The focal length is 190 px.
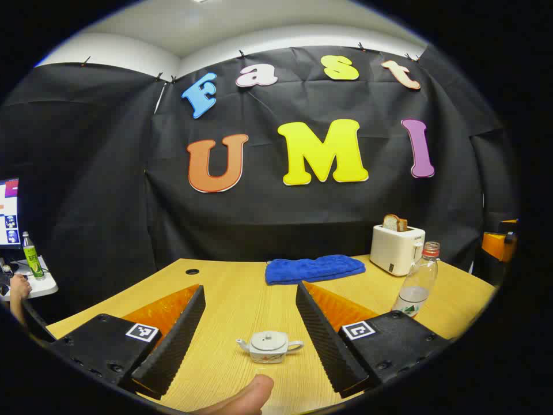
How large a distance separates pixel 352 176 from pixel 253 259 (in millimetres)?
542

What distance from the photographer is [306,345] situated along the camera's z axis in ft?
0.771

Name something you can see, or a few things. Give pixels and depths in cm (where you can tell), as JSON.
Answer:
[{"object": "green bottle", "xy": [31, 256]}, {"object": "small white teapot", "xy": [270, 346]}, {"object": "clear water bottle", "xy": [417, 280]}, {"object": "wooden table", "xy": [237, 294], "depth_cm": 44.6}]

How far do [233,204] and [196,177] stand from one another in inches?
9.00

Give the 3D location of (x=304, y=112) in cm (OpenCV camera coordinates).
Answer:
(13.5, -46.8, 69.8)

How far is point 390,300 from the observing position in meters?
0.338

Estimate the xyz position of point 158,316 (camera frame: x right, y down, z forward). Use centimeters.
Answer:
(-6.1, 6.8, 6.8)

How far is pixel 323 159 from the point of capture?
0.681m

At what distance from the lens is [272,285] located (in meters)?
0.504

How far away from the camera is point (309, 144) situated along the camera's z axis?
2.263 ft

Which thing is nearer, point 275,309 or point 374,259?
point 275,309

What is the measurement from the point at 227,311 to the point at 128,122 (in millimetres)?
1087

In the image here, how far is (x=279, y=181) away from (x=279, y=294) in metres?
0.457

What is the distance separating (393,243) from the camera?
0.481 meters

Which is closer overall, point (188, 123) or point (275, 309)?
point (275, 309)

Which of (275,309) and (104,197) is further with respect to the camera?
(104,197)

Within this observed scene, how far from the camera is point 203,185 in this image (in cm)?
73.1

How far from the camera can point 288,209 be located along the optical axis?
2.270ft
